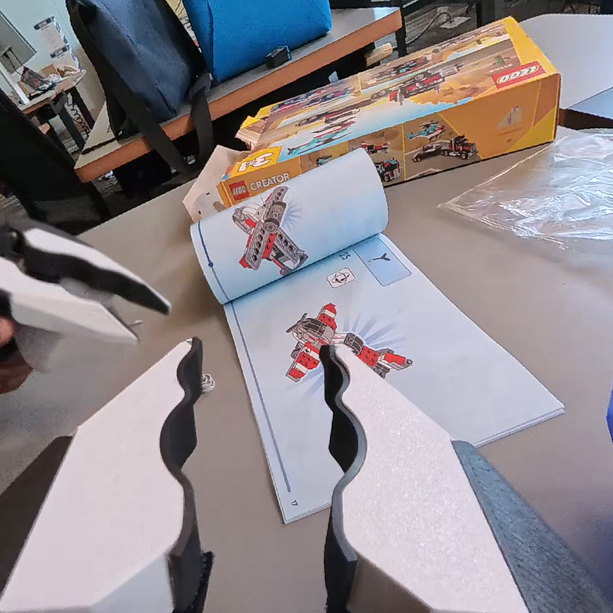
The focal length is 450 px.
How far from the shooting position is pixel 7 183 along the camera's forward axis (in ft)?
5.10

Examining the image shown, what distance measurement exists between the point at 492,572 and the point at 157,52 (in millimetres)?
1187

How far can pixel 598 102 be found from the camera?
41.2cm

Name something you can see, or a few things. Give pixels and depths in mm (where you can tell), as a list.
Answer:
- yellow set box (395, 113): 405 mm
- clear plastic bag (599, 189)

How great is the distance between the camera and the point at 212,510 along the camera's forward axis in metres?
0.20

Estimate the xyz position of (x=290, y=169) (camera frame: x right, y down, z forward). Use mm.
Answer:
(-18, -109, 415)

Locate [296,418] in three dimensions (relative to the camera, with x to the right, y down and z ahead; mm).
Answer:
(-7, 61, 230)

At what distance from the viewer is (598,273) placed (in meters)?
0.26

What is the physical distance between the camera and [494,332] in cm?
24.1

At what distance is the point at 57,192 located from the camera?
1.49m

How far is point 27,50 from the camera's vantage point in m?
3.37

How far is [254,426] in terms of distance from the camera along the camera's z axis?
0.23 meters

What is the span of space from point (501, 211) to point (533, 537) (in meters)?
0.28
